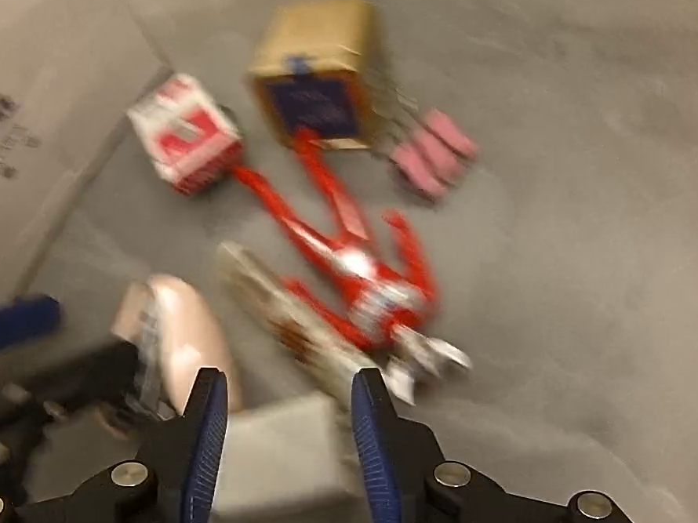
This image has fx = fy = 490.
In reality, the small red-and-white carton is 1.5 inches wide.
Of the box seen at <317, 71> and the small red-and-white carton, the more remote from the camera is the small red-and-white carton.
